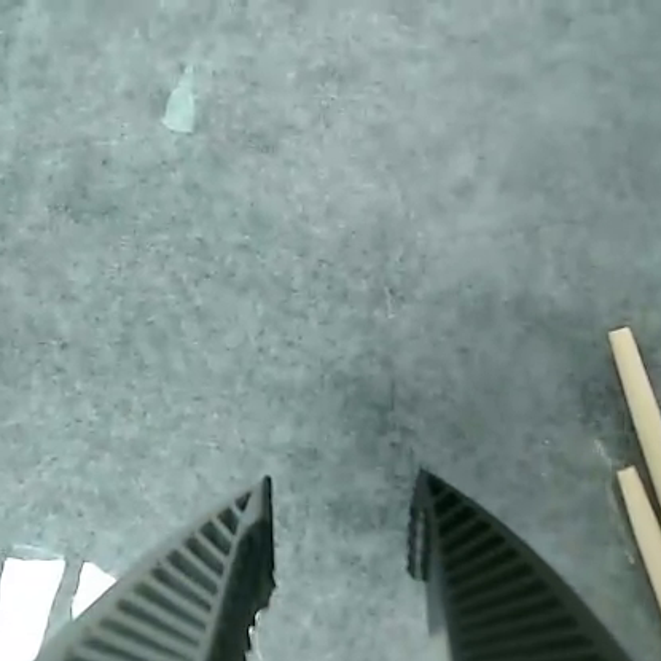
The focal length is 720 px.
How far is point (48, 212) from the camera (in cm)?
17.2
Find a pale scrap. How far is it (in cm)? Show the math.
Position in the image: (183, 99)
Opposite edges: (178, 77), (178, 132)
Size in the image = 132 − 77 = 55 px
Actual size ≈ 1.3 cm
Depth = focal length × actual size ÷ size in the image = 720 × 1.3 ÷ 55 = 17.0 cm
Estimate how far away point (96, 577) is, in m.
0.17
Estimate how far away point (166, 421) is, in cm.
16.9
